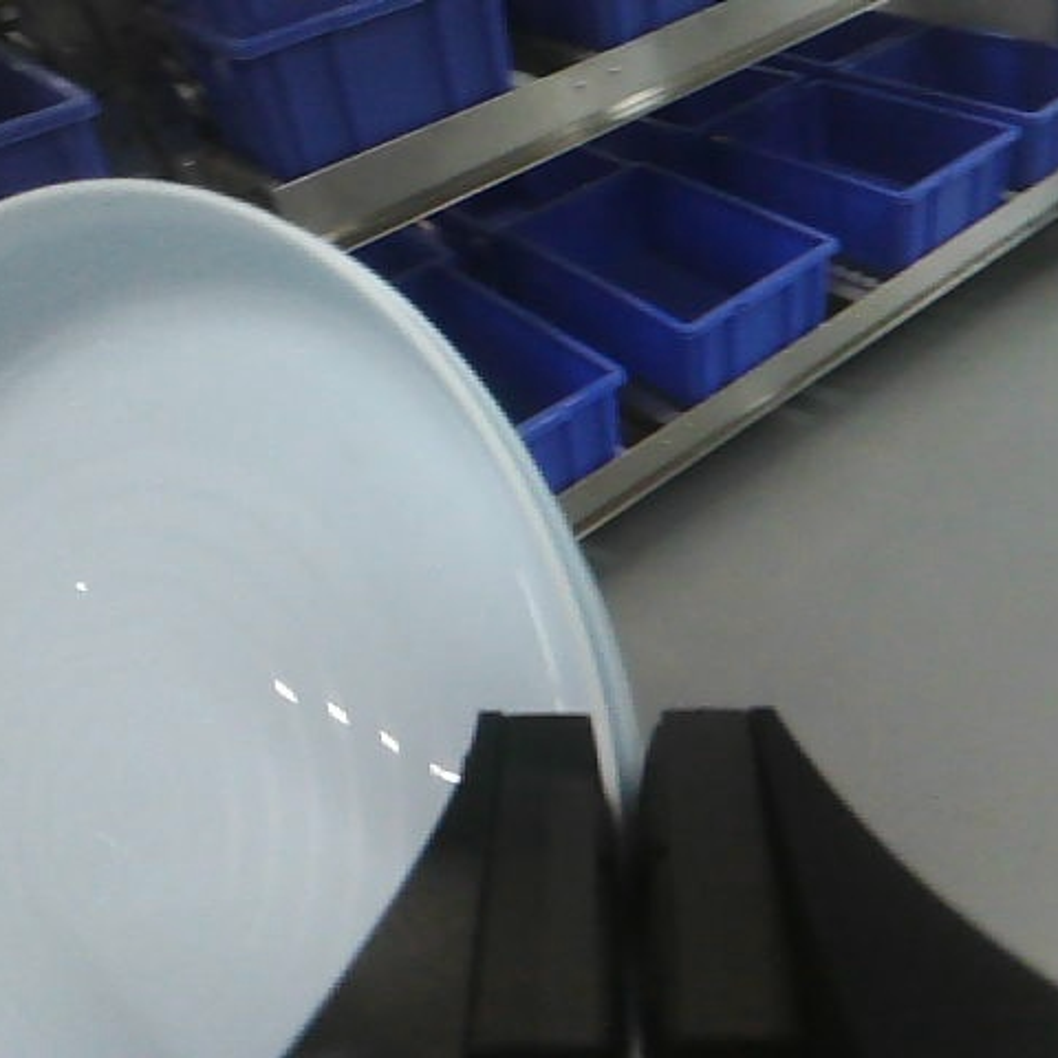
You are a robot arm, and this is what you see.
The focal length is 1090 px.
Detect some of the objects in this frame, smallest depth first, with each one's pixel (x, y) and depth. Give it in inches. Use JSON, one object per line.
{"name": "blue plastic bin", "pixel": [311, 93], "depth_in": 45.5}
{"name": "blue plastic bin", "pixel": [563, 400], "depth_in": 63.6}
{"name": "blue plastic bin", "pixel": [686, 285], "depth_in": 78.5}
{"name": "blue plastic bin", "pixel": [893, 177], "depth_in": 85.5}

